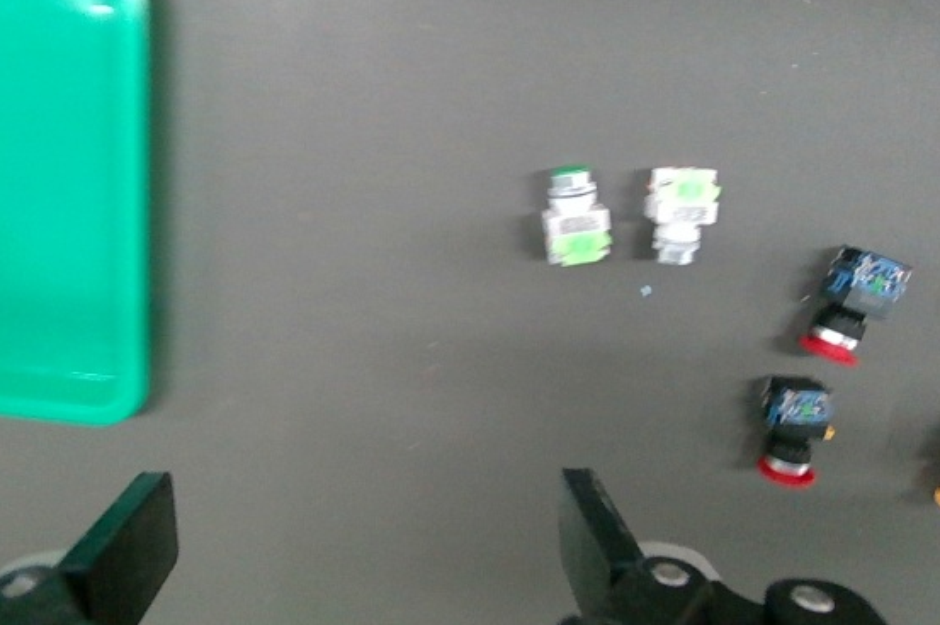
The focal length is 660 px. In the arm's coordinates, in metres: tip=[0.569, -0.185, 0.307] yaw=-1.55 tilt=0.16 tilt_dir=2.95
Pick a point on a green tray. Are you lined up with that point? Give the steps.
Green tray: pixel (7, 41)
Going straight down, the gripper lands at: (411, 246)
Error right in the image: about -0.264 m
Error up in the image: about 0.144 m
Image right, in the arm's axes = (cos(yaw), sin(yaw)) = (cos(-1.55), sin(-1.55)) = (0.021, -1.000)
Image up, in the arm's axes = (-sin(yaw), cos(yaw)) = (1.000, 0.021)
Move = error right * image right + error up * image up = -0.264 * (0.021, -1.000) + 0.144 * (1.000, 0.021) = (0.138, 0.267) m
Target = tip + move = (0.569, -0.185) + (0.138, 0.267) = (0.707, 0.082) m
Distance to move = sqrt(0.138^2 + 0.267^2) = 0.301 m
Lined up (within 0.02 m)? 0.301 >= 0.02, so no
